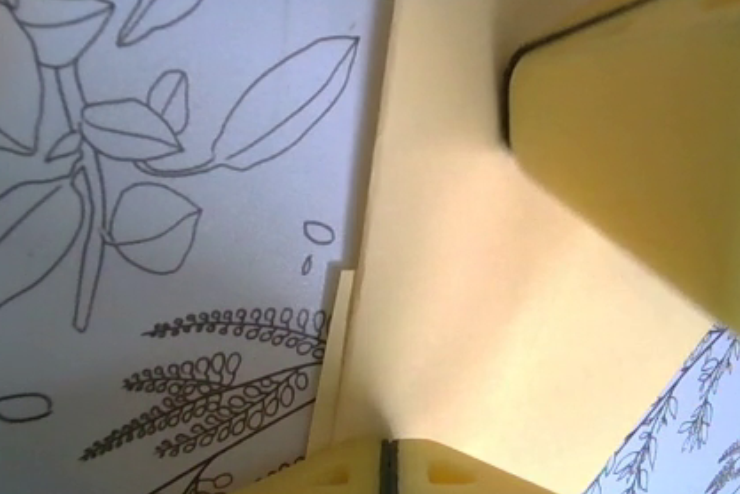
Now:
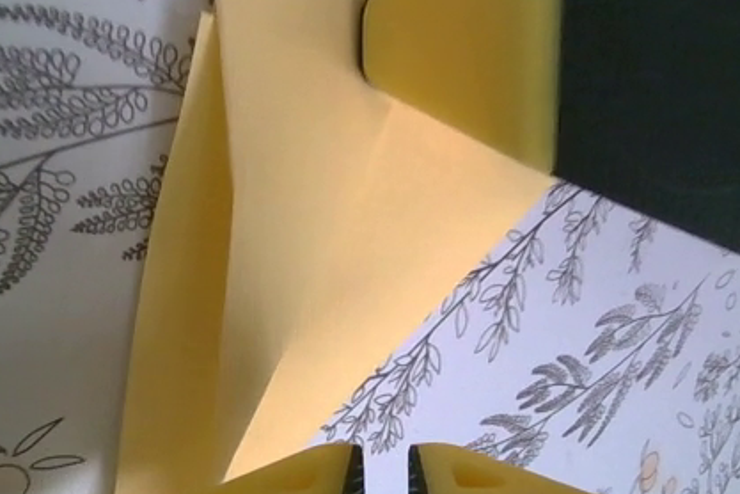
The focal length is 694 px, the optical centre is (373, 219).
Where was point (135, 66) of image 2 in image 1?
[298, 346]
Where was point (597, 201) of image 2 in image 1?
[732, 343]
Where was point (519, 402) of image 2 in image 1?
out of view
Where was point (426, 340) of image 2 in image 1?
out of view
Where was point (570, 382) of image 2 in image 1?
out of view
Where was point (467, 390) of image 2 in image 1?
out of view
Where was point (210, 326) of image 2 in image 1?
out of view
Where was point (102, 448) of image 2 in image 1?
out of view
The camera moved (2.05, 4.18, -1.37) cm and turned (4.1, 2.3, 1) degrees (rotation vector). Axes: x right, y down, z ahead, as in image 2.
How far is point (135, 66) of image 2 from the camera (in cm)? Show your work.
Same point in image 1: (298, 346)
Lens distortion: small
Corrected for the turn = (298, 346) rotated by (-4.1, -2.3, -1) degrees = (271, 400)
Shift in y = 400 − 66 = 334 px
Pixels from centre = 400 − 219 = 181 px
Depth = (focal length × move down − pixels from centre × move ahead) / shift = (694 × 4.18 − 181 × (-1.37)) / 334 = (2900.92 − (-247.97)) / 334 = 3148.89 / 334 = 9.4 cm
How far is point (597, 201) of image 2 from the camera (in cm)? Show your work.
Same point in image 1: (732, 343)
Lens distortion: small
Corrected for the turn = (732, 343) rotated by (-4.1, -2.3, -1) degrees = (705, 386)
Shift in y = 386 − 201 = 185 px
Pixels from centre = 386 − 219 = 167 px
Depth = (focal length × move down − pixels from centre × move ahead) / shift = (694 × 4.18 − 167 × (-1.37)) / 185 = (2900.92 − (-228.79)) / 185 = 3129.71 / 185 = 16.9 cm
